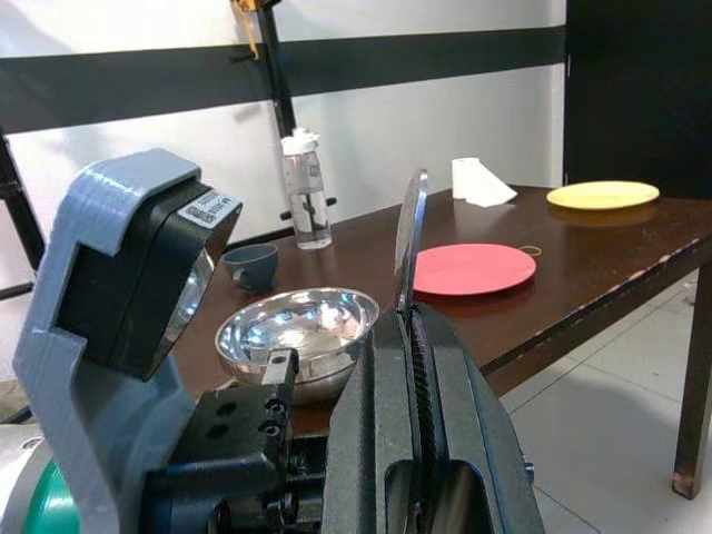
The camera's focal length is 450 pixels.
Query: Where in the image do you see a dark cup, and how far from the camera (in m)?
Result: (250, 267), 0.690m
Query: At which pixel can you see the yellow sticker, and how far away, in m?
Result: The camera can't see the yellow sticker from here.
